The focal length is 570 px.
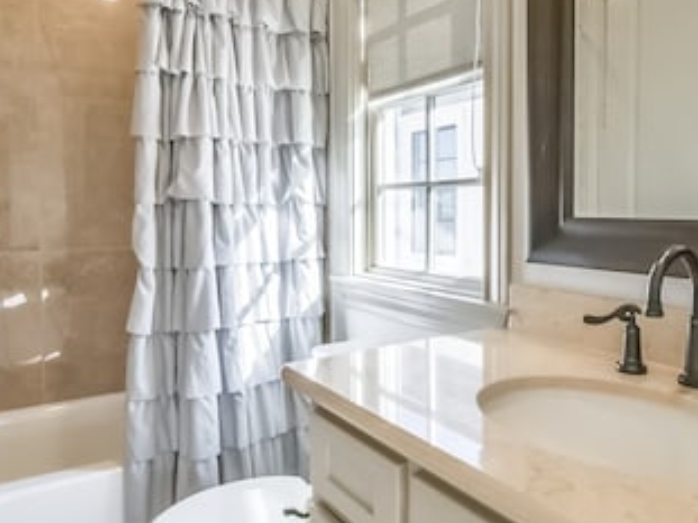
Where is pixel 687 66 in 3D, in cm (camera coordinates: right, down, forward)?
(62, -36, 97)

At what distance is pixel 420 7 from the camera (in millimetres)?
1616

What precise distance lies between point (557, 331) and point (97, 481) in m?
1.41

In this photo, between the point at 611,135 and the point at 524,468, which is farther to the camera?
the point at 611,135

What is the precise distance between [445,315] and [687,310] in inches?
25.6

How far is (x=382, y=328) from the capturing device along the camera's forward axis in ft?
5.93

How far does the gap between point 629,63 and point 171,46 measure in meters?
1.25

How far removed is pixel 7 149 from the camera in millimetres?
2136

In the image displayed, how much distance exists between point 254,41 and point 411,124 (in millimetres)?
581

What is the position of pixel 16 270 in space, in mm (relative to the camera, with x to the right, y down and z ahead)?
(-1248, 16, 2200)

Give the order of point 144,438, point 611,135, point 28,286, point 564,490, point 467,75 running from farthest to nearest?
point 28,286, point 144,438, point 467,75, point 611,135, point 564,490

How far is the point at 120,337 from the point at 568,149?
197 centimetres

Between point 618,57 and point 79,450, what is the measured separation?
2.31m

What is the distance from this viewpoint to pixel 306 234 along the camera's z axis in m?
1.94

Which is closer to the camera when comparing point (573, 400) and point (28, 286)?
point (573, 400)

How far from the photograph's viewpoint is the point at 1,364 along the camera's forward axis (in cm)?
222

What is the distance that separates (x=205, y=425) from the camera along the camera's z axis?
1794 millimetres

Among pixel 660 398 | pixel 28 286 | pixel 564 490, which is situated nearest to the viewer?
pixel 564 490

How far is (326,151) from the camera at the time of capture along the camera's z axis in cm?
198

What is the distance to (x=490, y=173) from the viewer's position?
1.32 meters

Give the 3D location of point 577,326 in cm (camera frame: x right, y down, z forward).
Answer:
(46, 12, 114)

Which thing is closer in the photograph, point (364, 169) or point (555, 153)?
point (555, 153)

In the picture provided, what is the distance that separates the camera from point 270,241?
1869 millimetres
